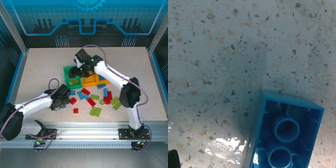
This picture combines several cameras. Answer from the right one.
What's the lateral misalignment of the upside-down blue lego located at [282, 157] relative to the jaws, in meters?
0.013 to the right

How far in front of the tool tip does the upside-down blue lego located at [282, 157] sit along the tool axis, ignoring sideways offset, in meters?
0.008

